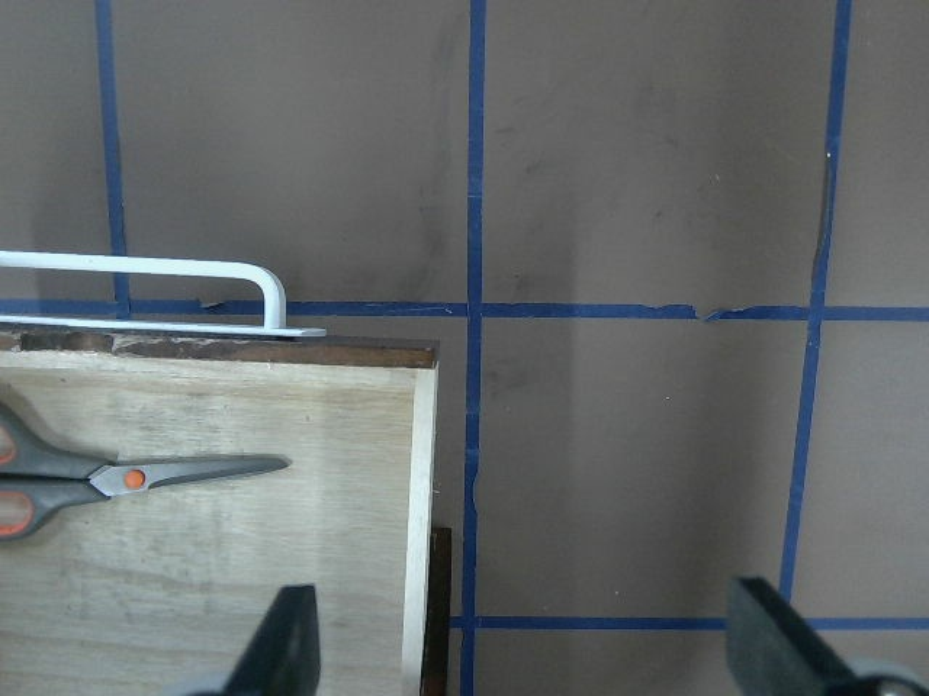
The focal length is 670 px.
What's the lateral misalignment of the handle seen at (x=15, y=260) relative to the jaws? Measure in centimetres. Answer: 23.0 centimetres left
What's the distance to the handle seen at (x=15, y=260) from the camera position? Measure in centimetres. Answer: 32.1 centimetres
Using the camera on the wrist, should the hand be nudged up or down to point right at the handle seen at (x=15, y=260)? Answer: Up
